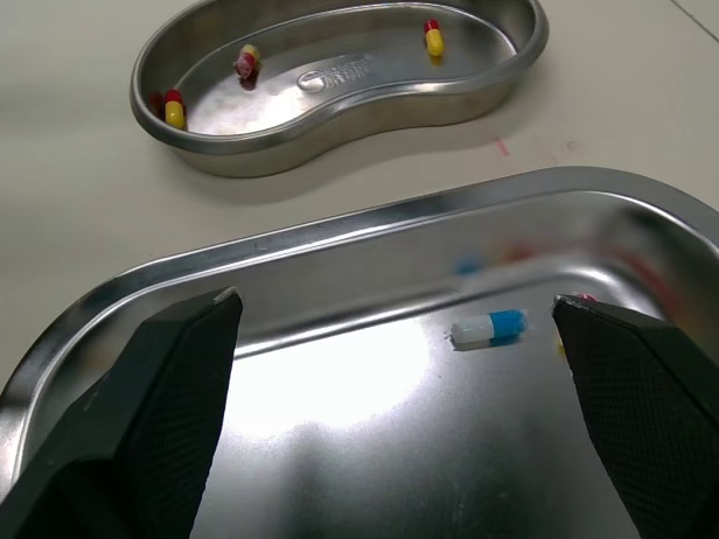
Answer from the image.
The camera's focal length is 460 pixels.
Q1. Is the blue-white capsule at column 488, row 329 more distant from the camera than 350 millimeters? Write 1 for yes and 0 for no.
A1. 0

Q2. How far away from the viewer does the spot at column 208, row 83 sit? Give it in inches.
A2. 8.8

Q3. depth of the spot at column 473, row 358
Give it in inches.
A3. 5.7

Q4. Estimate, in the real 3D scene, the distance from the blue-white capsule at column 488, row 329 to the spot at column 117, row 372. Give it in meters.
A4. 0.110

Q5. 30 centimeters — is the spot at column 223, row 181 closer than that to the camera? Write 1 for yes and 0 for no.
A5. 1

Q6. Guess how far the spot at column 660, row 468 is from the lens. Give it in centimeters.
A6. 6.6

